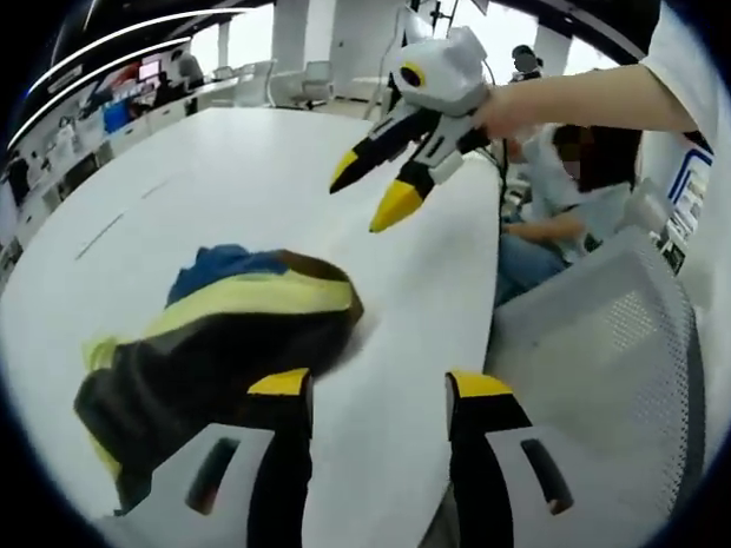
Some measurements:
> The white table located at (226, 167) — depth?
about 0.370 m
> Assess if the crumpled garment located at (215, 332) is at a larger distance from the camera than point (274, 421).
yep
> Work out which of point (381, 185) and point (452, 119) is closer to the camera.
point (452, 119)
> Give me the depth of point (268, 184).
about 0.336 m
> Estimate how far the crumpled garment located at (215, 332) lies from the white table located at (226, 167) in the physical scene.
about 0.362 m
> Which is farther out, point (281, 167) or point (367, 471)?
point (281, 167)
